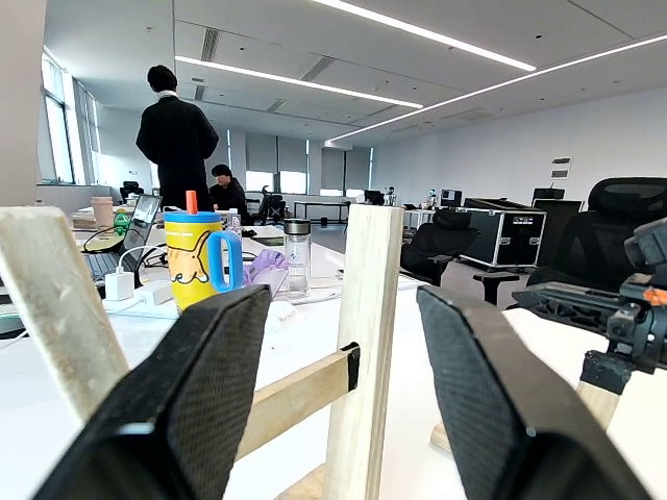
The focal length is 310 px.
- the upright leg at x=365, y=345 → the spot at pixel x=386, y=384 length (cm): 2.9
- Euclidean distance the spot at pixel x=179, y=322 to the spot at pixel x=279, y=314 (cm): 55.9
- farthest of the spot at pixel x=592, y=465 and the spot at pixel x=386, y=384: spot at pixel x=386, y=384
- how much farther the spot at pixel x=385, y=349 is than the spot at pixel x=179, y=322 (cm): 12.9
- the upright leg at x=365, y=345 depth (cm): 20.1
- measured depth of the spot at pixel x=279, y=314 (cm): 61.9
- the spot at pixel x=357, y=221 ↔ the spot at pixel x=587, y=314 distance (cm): 19.0
